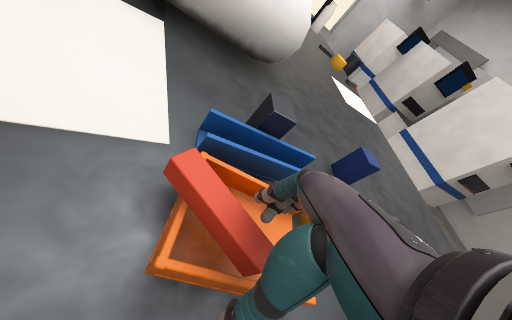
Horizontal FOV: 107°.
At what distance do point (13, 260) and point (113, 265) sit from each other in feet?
0.20

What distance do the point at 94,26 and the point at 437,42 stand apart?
8386 millimetres

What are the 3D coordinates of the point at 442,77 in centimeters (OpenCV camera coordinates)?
(416.8, -184.4, 427.1)

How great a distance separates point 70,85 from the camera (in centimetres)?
22.3

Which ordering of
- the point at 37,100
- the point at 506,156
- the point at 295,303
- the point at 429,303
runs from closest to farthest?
the point at 429,303
the point at 295,303
the point at 37,100
the point at 506,156

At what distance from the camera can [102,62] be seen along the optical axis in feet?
0.87

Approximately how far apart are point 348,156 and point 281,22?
35.2cm

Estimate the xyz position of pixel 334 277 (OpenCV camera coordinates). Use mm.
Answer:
(31, 46, 75)

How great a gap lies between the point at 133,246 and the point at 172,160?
9.1 cm

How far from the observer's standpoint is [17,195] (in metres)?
0.15

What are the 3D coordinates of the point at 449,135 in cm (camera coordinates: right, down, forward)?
(351.0, -44.4, 346.7)

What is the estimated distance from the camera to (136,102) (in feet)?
0.86

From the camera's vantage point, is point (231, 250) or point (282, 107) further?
point (282, 107)

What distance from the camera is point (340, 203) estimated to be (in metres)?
0.09

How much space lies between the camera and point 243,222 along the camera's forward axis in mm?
180

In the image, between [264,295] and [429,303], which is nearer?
[429,303]

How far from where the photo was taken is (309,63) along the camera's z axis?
3.206ft

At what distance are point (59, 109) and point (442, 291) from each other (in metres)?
0.31

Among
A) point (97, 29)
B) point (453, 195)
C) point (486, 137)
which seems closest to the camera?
point (97, 29)

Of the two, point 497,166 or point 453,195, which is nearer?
point 497,166

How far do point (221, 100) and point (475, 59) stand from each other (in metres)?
7.48

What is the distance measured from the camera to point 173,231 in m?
0.17

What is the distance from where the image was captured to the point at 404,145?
4.03 meters
